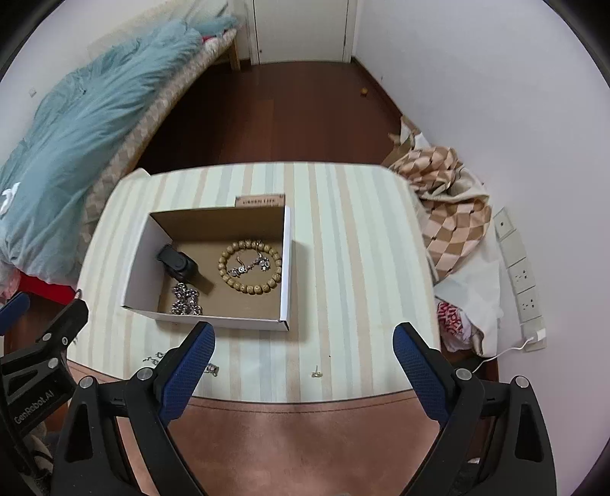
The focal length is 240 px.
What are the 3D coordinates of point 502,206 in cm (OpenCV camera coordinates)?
(62.9, -16.8, 53.0)

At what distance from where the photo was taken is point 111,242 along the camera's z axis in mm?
303

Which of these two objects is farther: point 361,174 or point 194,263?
point 361,174

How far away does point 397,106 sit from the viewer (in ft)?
3.661

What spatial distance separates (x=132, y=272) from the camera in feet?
0.693

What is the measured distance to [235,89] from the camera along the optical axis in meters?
1.346

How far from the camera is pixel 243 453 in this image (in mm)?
193

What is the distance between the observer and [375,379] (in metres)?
0.232

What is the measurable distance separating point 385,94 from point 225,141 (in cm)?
108.2

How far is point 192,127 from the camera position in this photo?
44.59 inches

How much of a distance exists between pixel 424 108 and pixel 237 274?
45.53 inches

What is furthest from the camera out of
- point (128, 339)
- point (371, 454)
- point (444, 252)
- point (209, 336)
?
point (444, 252)

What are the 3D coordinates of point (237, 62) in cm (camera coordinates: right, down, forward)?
(-58.7, -175.8, 149.3)

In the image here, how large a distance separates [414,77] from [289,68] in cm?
118.4

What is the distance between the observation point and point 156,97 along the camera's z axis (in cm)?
53.0

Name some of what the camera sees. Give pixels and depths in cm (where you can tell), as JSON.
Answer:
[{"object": "cardboard box", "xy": [284, 267], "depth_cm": 21.2}, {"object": "small earring", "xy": [315, 372], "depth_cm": 23.7}, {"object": "wooden bead bracelet", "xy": [250, 272]}, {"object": "silver chain", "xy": [186, 301]}, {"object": "black fitness band", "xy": [177, 263]}]

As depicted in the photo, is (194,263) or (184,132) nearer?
(194,263)

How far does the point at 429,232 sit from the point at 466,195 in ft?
0.545
